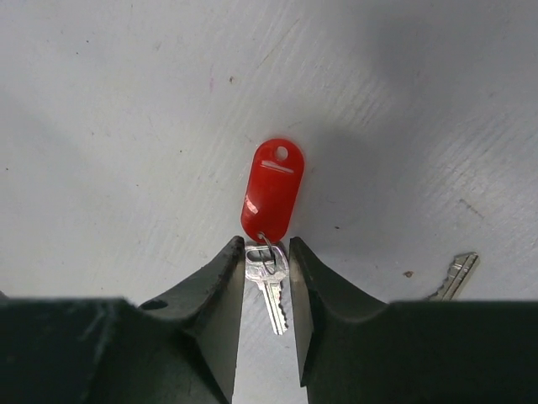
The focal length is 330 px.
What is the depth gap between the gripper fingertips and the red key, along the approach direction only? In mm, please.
17
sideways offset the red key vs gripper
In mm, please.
5 right
